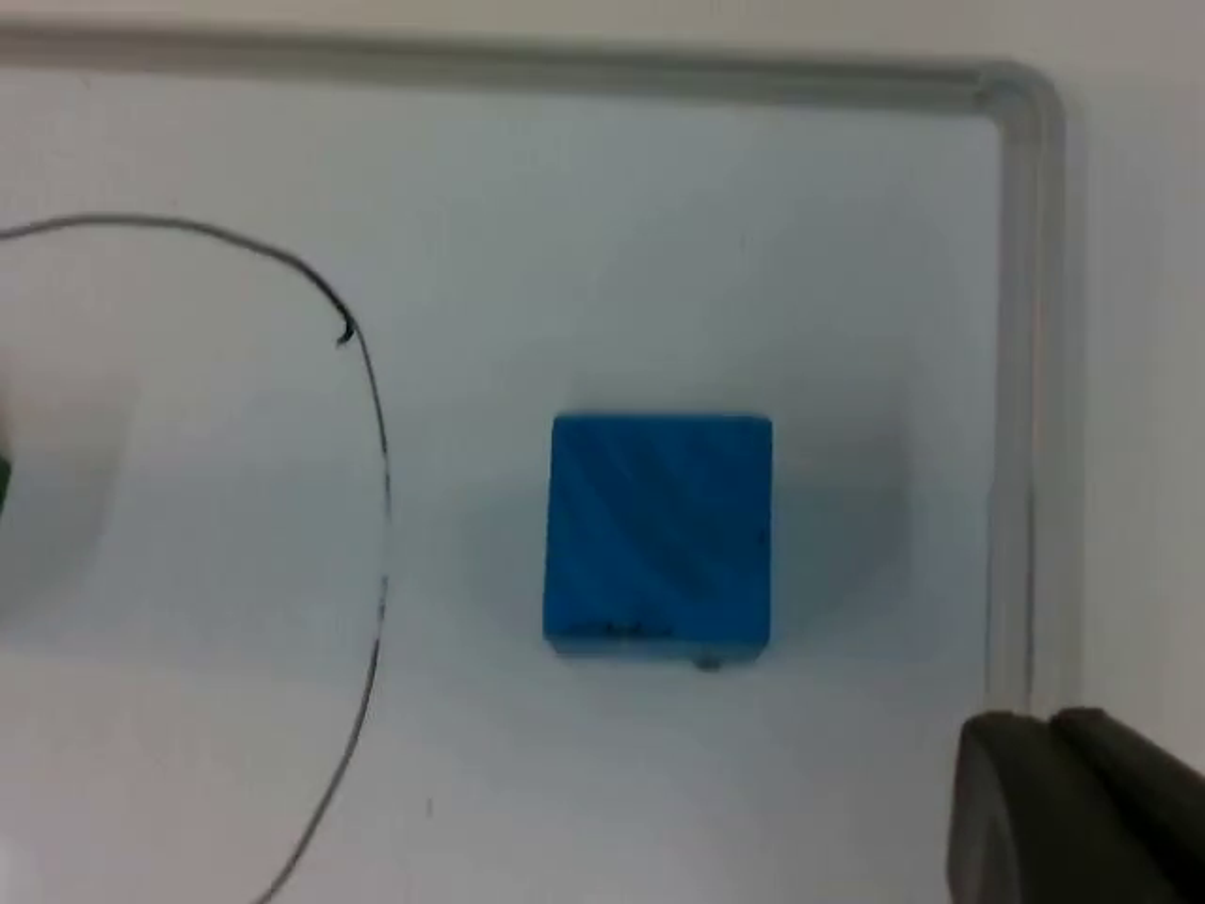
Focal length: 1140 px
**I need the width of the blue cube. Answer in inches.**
approx. 1.8 inches

